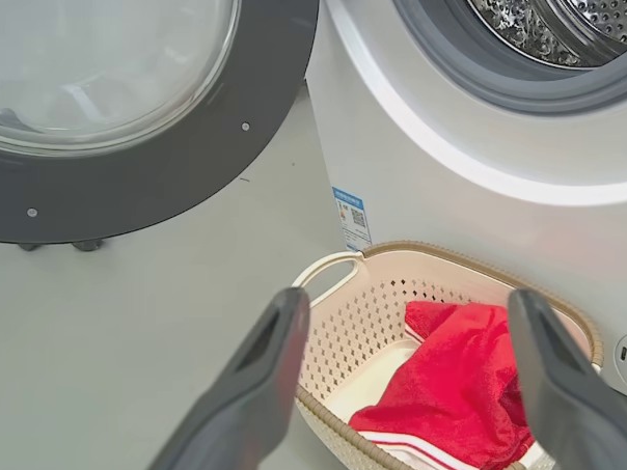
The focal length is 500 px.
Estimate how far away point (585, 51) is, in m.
0.667
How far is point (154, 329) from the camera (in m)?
0.735
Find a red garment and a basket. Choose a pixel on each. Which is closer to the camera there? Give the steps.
Red garment: pixel (451, 404), depth ≈ 46.9 cm
Basket: pixel (409, 271), depth ≈ 57.2 cm
Depths: 46.9 < 57.2
Answer: red garment
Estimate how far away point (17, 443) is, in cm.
59.6
